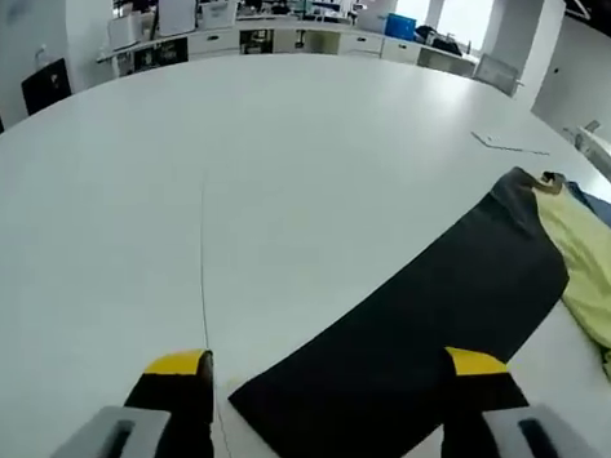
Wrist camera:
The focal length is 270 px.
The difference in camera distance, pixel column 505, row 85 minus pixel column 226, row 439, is 188.0 cm.
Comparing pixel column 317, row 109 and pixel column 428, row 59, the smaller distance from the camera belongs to pixel column 317, row 109.
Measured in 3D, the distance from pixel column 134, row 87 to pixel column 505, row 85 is 312.9 cm.
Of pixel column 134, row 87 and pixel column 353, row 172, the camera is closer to pixel column 353, row 172.
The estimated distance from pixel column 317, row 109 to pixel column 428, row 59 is 260.7 cm.
